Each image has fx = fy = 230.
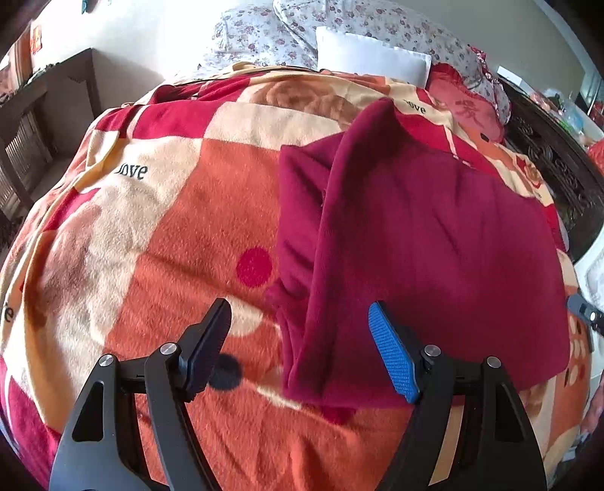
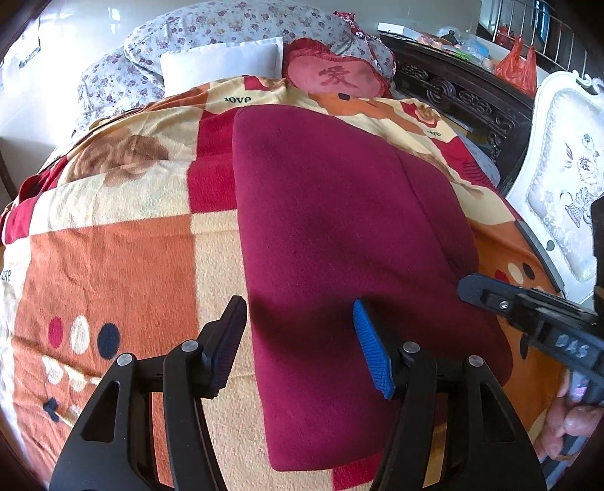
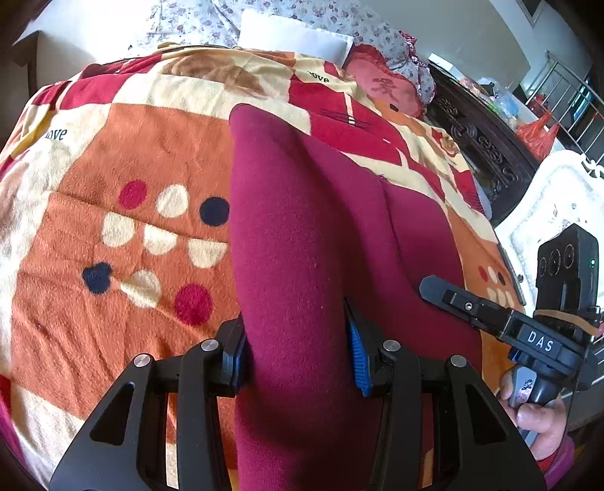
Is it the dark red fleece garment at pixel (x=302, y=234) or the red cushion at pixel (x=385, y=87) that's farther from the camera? The red cushion.
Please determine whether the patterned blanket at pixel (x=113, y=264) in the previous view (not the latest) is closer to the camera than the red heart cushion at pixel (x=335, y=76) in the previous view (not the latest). Yes.
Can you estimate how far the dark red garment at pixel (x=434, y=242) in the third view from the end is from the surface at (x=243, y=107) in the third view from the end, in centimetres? 23.9 cm.
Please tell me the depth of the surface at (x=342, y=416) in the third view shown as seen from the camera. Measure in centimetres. 7.4 cm.
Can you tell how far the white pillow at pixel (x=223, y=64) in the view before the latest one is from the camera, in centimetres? 50.2 cm.
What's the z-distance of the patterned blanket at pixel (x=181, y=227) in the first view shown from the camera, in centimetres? 17.5 cm.
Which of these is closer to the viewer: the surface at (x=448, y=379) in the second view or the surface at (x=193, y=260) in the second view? The surface at (x=448, y=379) in the second view.
